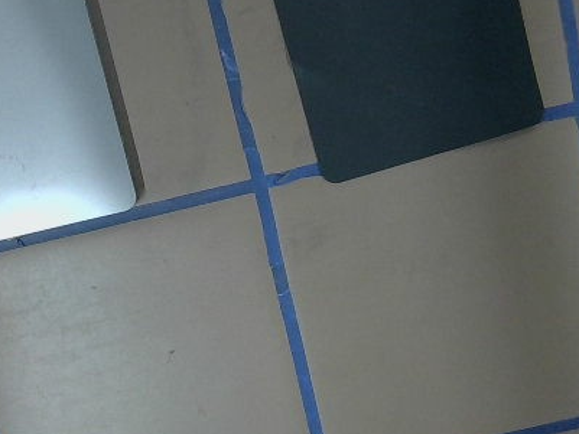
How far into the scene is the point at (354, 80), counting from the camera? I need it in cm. 47.3 cm
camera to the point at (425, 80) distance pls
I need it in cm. 47.5 cm
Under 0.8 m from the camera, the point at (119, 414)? yes
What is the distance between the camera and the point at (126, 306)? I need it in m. 0.488 m
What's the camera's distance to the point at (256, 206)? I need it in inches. 19.0 in
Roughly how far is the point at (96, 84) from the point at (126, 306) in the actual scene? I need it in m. 0.161 m
